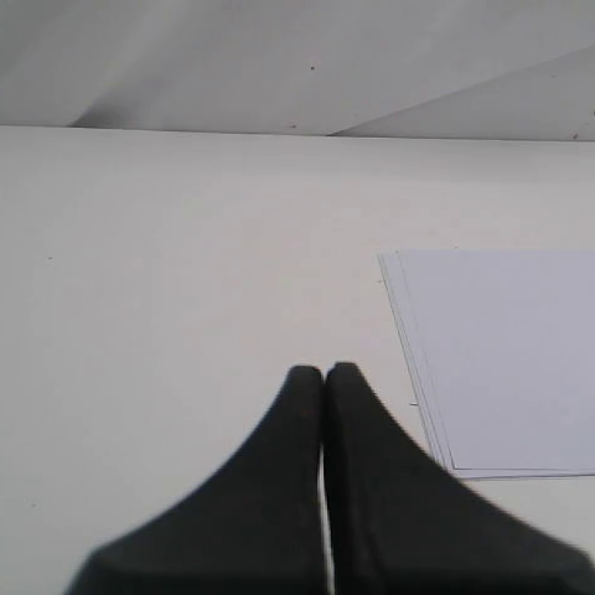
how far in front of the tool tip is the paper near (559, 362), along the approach approx. 25.3 cm
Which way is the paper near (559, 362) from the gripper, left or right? right
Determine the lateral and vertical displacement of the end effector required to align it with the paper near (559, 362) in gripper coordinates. right by 15.5 cm and down by 12.5 cm
